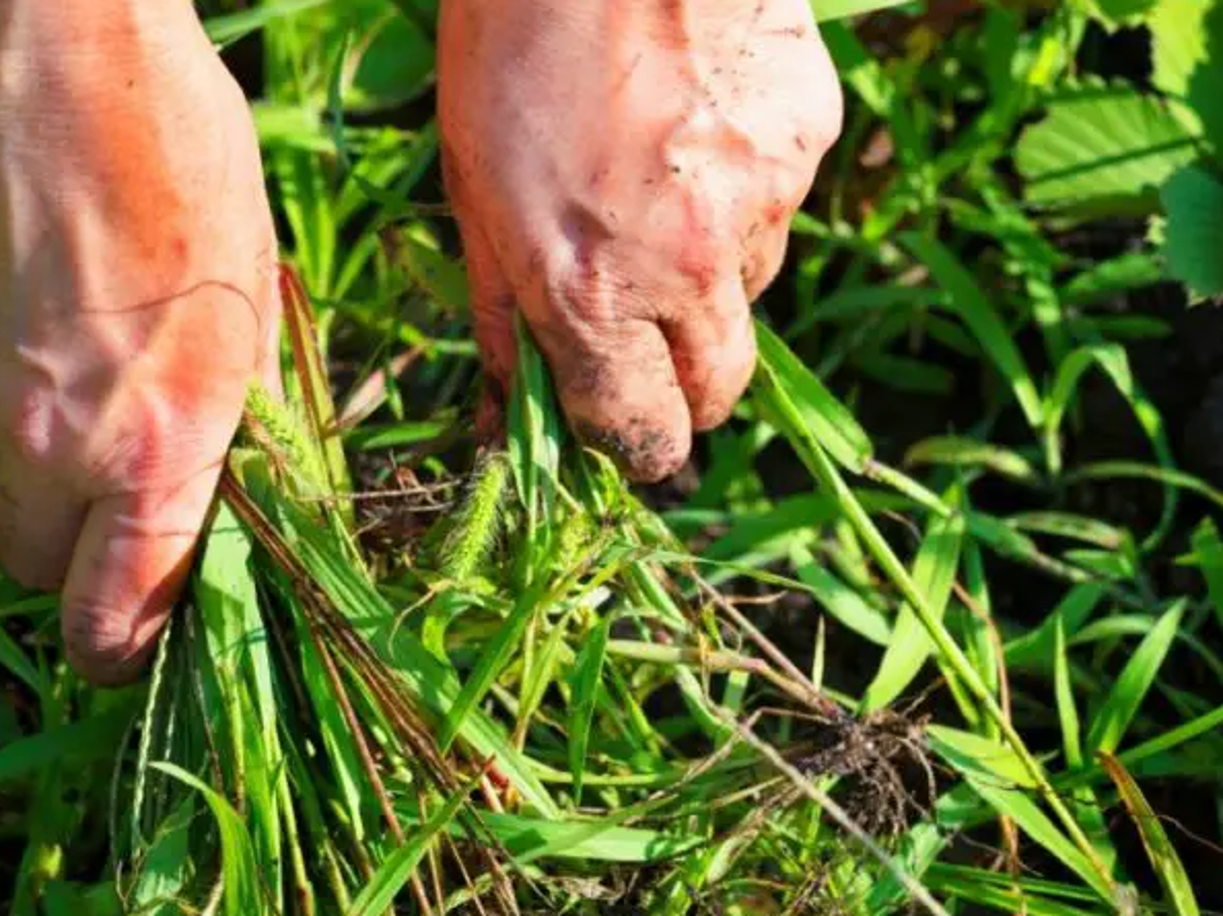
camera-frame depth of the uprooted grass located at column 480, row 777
0.720 m
